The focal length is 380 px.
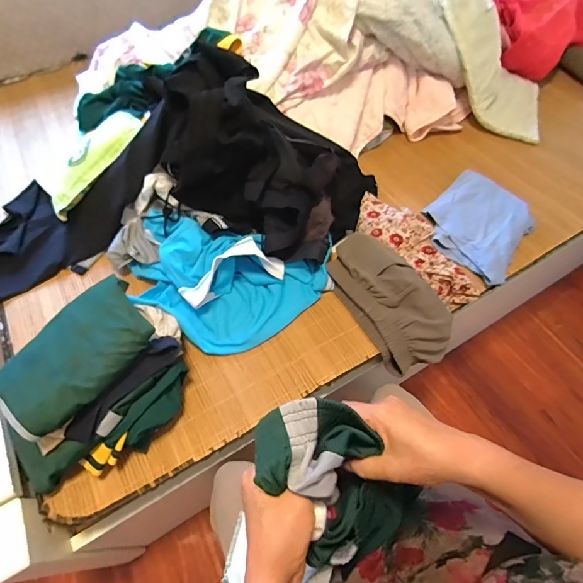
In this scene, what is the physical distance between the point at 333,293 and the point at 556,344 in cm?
89.8

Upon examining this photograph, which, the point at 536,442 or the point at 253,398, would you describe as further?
the point at 536,442

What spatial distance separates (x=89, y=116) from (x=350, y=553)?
3.440 ft

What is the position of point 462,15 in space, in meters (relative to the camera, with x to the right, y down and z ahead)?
(0.471, -0.761, 1.037)

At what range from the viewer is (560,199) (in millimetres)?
992

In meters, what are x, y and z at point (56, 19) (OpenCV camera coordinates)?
(-0.748, -0.869, 1.201)

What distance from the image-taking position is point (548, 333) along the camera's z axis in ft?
4.101

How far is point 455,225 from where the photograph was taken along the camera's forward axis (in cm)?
90.2

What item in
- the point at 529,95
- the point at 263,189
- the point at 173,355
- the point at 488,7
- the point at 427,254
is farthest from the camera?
the point at 529,95

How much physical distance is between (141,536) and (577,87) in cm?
181.4

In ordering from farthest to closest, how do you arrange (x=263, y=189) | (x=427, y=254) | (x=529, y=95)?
(x=529, y=95) > (x=427, y=254) > (x=263, y=189)

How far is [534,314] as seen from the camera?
128.1 centimetres

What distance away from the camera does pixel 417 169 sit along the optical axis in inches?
41.70

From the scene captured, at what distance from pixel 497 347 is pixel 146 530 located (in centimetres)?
114.4

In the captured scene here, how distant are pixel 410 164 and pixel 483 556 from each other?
0.940m

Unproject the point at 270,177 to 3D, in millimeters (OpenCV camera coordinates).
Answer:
(-43, -233, 772)

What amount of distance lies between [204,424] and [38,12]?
1355mm

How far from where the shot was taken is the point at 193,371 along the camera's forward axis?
29.22 inches

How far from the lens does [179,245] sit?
778mm

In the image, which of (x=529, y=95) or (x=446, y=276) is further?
(x=529, y=95)

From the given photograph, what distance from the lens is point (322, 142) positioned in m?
0.894

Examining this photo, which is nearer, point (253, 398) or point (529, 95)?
point (253, 398)

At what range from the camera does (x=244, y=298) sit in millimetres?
822
